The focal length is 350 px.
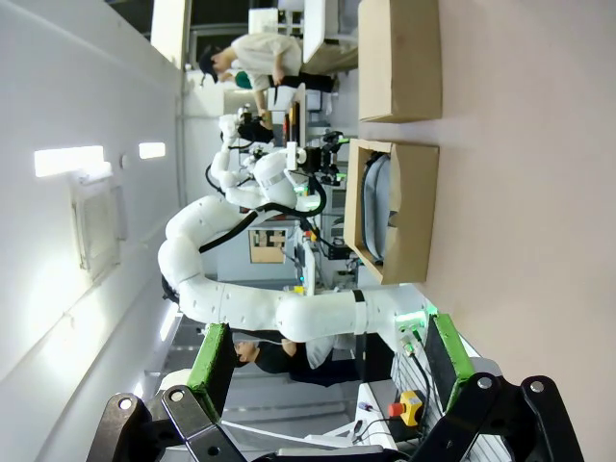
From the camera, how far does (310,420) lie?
367.0 centimetres

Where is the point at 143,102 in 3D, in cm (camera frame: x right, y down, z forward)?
(-198.6, -163.1, 367.9)

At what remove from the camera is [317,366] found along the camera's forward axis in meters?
2.998

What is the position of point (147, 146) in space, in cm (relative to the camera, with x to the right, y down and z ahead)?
(-194.4, -110.1, 382.5)

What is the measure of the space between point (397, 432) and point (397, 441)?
0.089 ft

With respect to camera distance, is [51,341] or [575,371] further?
[51,341]

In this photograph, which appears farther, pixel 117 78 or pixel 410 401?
pixel 117 78

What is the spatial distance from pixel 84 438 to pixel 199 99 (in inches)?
194.36

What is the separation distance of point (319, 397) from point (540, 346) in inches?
160.35

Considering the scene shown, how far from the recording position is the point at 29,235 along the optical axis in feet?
5.599

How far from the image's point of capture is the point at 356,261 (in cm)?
280.1

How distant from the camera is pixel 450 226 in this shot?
513 millimetres

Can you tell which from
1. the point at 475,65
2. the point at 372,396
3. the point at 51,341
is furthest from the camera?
the point at 51,341

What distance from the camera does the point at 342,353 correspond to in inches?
122.75

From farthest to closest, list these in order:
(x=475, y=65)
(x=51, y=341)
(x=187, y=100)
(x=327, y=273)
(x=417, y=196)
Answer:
(x=187, y=100), (x=327, y=273), (x=51, y=341), (x=417, y=196), (x=475, y=65)

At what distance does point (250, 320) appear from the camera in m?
0.832

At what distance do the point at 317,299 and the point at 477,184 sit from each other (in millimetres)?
519

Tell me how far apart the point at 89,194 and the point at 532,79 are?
304.2 cm

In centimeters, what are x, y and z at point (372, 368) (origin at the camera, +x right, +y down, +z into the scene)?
(46.9, 95.0, 240.5)

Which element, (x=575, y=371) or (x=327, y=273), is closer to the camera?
(x=575, y=371)

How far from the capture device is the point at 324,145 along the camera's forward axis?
964 millimetres

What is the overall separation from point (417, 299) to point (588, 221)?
659 millimetres

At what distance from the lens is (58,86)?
1.932 metres
